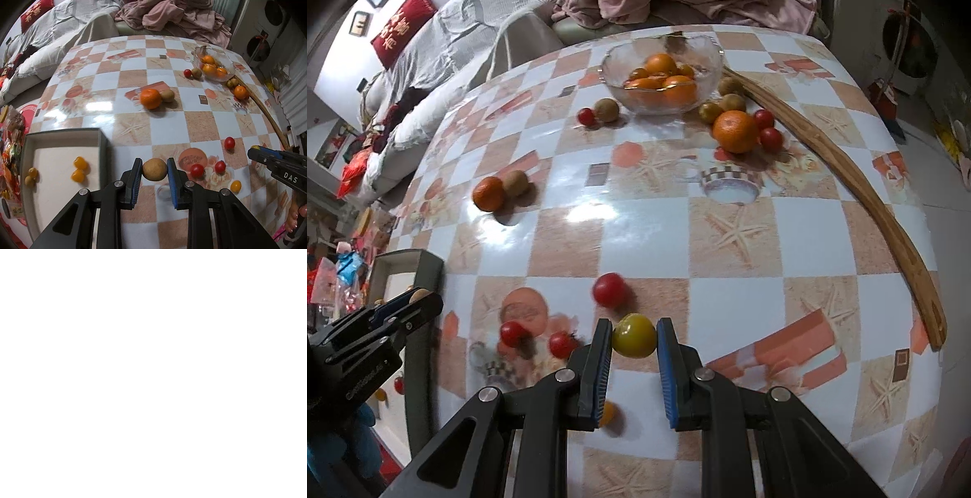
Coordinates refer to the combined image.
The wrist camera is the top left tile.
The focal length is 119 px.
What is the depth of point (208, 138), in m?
0.203
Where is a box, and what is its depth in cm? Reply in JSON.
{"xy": [103, 142], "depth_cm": 16.8}
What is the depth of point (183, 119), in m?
0.216
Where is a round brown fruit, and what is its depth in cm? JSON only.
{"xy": [154, 169], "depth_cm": 10.3}
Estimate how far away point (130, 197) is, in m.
0.065
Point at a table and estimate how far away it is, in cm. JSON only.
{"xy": [134, 63], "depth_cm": 27.6}
